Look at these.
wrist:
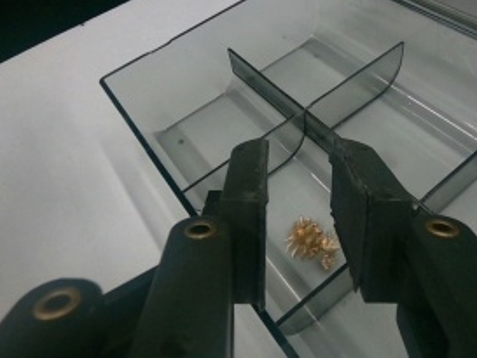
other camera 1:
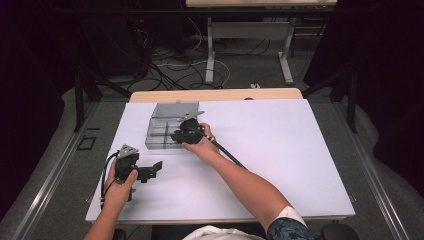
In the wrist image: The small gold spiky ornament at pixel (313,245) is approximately 1.2 centimeters in width.
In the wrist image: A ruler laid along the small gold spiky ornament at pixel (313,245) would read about 2.0 centimeters.
